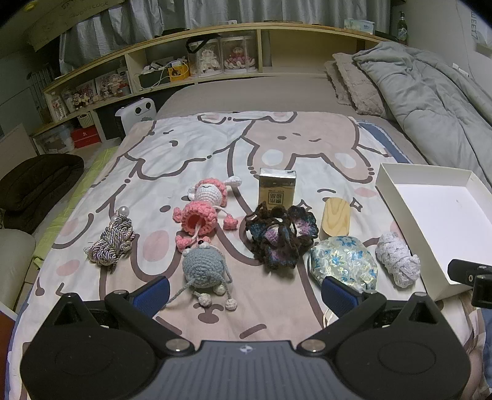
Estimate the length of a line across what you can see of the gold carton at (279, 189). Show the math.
Physical size ≈ 5.3 cm
Edges: (259, 188), (294, 190)
Size in pixels = √((294 − 259)² + (190 − 188)²) = 35 px
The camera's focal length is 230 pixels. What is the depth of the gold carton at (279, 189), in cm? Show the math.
Distance from the camera = focal length × physical size / size in pixels = 230 × 5.3 / 35 = 34.8 cm
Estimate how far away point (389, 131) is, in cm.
63.2
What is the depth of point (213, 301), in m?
0.266
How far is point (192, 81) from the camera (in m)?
1.034
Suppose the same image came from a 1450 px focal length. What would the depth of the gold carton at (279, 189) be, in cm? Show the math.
Distance from the camera = focal length × physical size / size in pixels = 1450 × 5.3 / 35 = 219.6 cm
